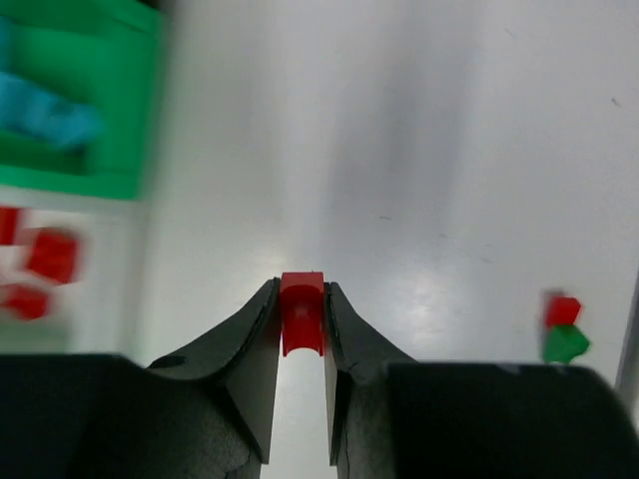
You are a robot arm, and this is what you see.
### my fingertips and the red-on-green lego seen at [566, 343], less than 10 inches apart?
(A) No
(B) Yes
B

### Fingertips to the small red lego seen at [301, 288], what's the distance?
19 millimetres

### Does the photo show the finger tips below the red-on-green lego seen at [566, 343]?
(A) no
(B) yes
A

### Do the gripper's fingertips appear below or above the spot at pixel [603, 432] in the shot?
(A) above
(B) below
A

